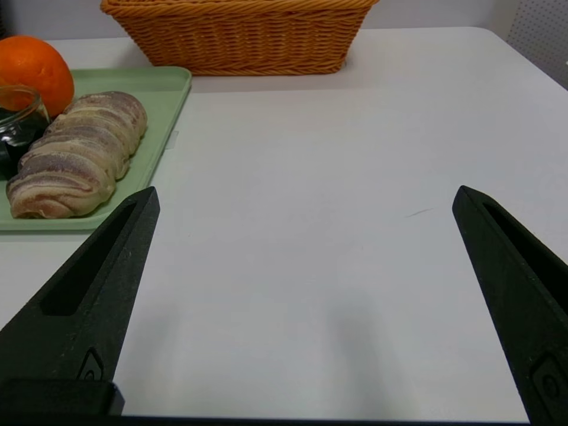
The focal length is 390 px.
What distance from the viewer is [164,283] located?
0.226 m

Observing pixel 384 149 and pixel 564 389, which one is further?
pixel 384 149

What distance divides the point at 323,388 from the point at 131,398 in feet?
0.298

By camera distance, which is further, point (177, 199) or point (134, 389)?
point (177, 199)

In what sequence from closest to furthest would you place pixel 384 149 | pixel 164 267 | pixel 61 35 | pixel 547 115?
1. pixel 164 267
2. pixel 384 149
3. pixel 547 115
4. pixel 61 35

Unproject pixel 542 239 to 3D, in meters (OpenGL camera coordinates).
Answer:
(0.166, -0.017, -0.251)

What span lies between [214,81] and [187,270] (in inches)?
10.45

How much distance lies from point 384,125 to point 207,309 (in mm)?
237

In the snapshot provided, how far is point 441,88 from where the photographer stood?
1.345 ft

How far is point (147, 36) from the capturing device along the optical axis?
0.413 meters

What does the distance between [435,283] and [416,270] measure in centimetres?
1.3

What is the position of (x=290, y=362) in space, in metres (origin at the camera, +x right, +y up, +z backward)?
(0.003, -0.074, -0.190)

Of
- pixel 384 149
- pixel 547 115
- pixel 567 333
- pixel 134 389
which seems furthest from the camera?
pixel 547 115

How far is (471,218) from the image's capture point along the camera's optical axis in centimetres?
10.8

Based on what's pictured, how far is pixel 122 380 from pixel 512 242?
0.582ft

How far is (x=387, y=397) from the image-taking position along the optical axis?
0.178m

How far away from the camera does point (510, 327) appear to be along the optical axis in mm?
88

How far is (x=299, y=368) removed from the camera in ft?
0.618

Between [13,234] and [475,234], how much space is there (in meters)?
0.283

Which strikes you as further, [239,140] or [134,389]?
[239,140]

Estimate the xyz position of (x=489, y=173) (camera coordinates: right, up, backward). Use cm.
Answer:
(15.8, 3.0, -30.1)

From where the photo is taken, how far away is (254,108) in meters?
0.380

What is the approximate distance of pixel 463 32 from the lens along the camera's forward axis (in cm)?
53.7
